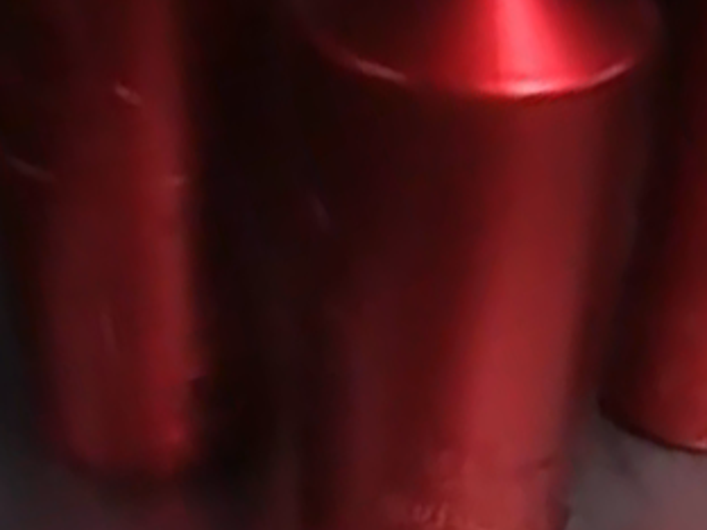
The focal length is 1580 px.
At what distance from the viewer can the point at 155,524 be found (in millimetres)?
484

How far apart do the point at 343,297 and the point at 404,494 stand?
0.055 meters

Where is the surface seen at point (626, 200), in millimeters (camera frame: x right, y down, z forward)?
(66, -16, 380)

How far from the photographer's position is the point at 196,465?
1.589 feet

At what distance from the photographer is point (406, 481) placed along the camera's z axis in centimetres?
41.4

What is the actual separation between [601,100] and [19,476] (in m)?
0.246

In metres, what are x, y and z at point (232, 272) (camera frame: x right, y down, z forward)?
(-0.033, 0.002, 0.448)

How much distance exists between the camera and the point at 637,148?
1.214 ft

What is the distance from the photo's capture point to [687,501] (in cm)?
49.7

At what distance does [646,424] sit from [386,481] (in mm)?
118

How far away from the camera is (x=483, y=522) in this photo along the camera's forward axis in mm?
414

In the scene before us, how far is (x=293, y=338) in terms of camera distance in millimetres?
437

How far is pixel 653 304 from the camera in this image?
470mm

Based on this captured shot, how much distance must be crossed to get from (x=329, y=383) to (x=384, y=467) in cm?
2.7

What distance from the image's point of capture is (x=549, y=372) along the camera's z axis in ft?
1.259

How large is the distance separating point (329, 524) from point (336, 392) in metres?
0.041

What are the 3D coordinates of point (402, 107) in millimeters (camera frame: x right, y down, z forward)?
(11, -35, 357)
